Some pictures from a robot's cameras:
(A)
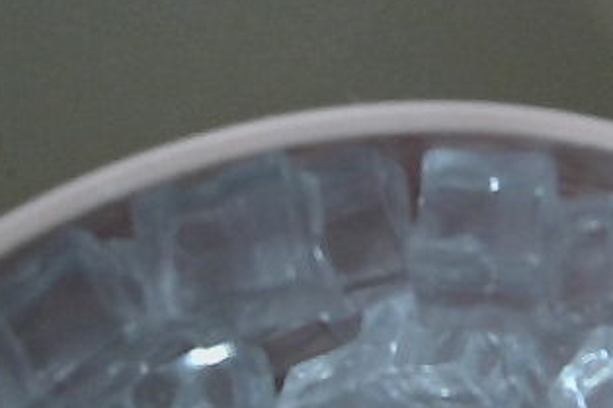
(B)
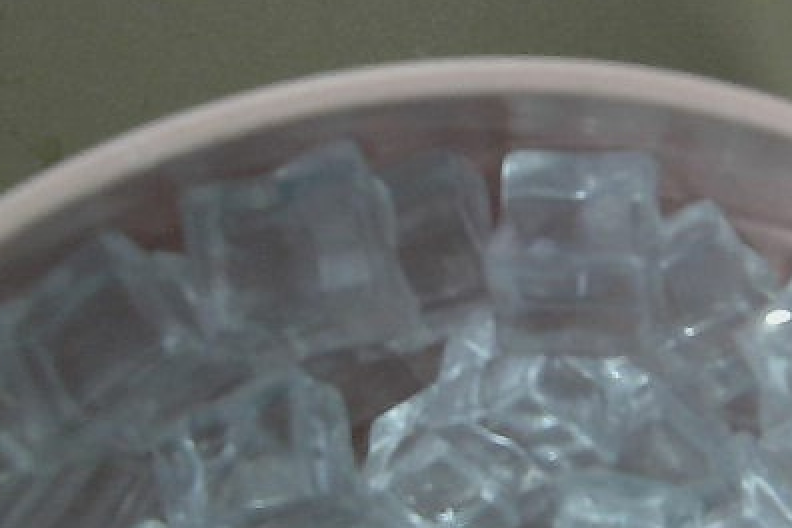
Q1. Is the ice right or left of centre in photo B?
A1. right

